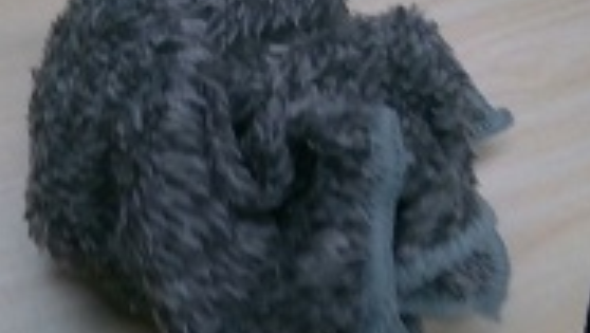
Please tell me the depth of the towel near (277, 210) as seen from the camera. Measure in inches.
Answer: Roughly 4.9 in.
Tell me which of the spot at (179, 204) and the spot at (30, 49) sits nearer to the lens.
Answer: The spot at (179, 204).
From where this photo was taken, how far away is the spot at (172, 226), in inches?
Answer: Roughly 4.7 in.
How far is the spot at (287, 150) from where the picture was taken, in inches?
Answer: Roughly 4.8 in.
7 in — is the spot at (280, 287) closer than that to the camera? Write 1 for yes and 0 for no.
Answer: 1
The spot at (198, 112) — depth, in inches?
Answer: Roughly 4.9 in.
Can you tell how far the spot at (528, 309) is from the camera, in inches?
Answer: Roughly 7.3 in.
